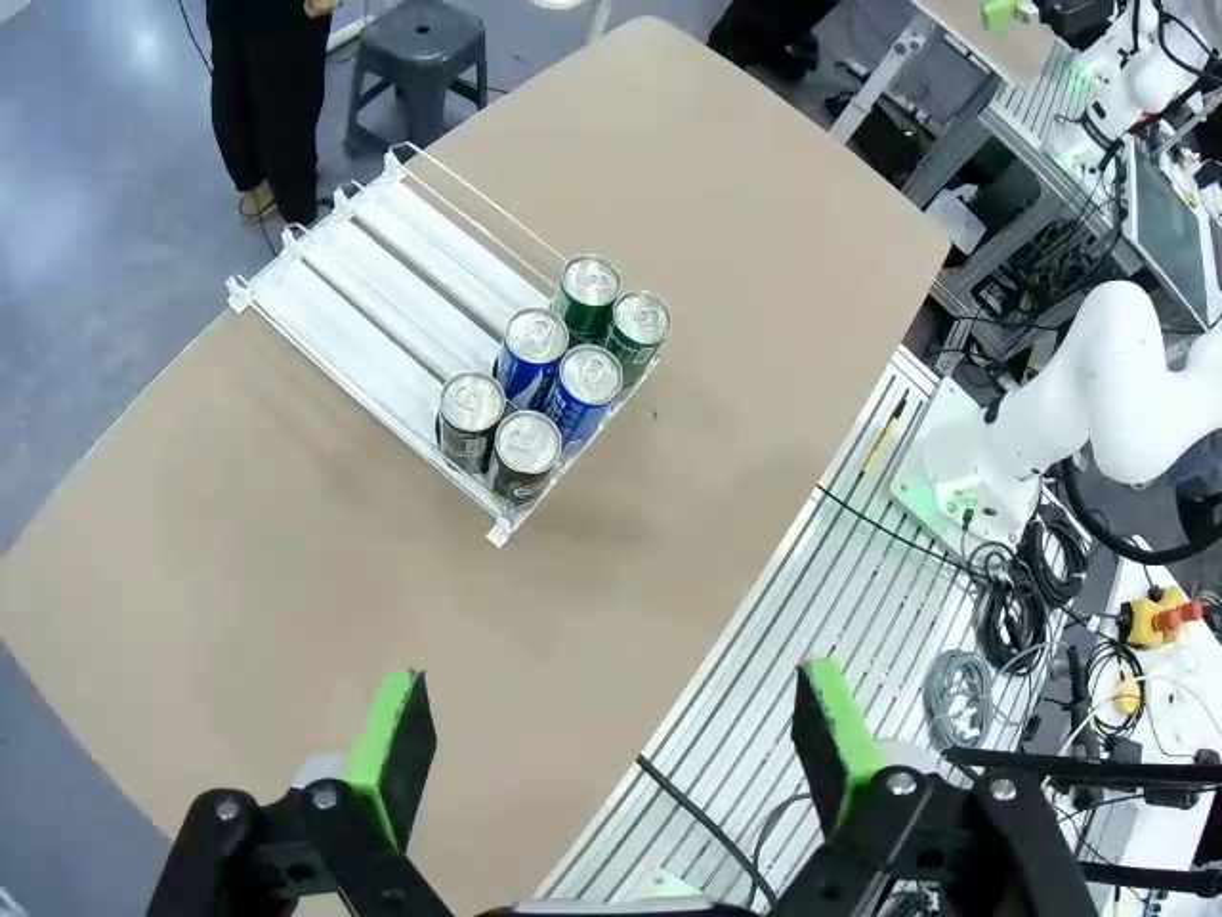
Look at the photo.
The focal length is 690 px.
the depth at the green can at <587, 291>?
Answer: 563 millimeters
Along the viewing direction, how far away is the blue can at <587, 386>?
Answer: 537 millimeters
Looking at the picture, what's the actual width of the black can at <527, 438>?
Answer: 49 millimeters
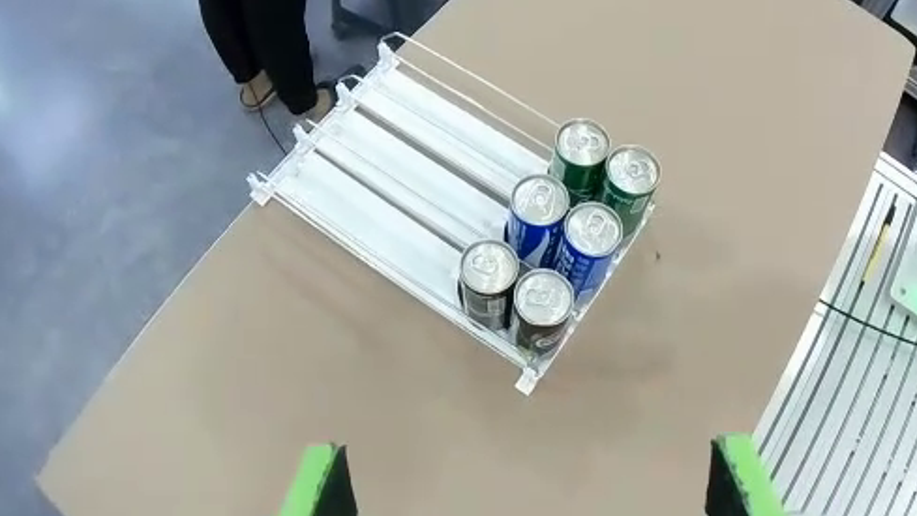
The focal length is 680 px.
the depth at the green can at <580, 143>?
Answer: 616 millimeters
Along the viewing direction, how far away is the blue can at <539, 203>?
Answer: 589 millimeters
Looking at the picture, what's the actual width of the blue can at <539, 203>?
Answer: 47 millimeters
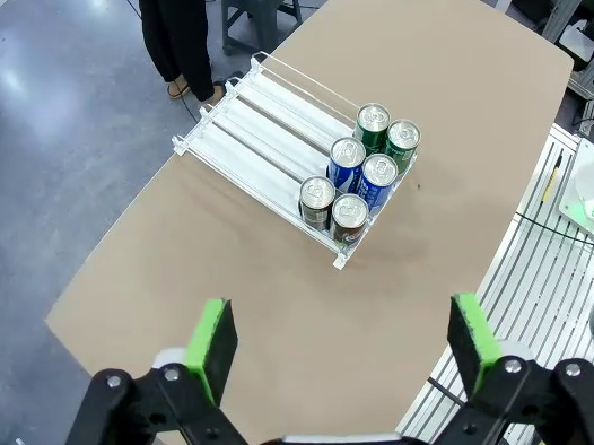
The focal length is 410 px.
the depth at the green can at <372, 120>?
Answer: 615 millimeters
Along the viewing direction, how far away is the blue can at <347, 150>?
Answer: 592 millimeters
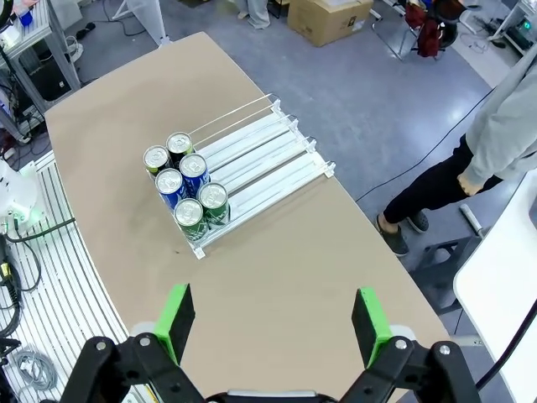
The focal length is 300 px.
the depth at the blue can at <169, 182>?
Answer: 534 millimeters
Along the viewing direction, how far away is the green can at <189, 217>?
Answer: 515 millimeters
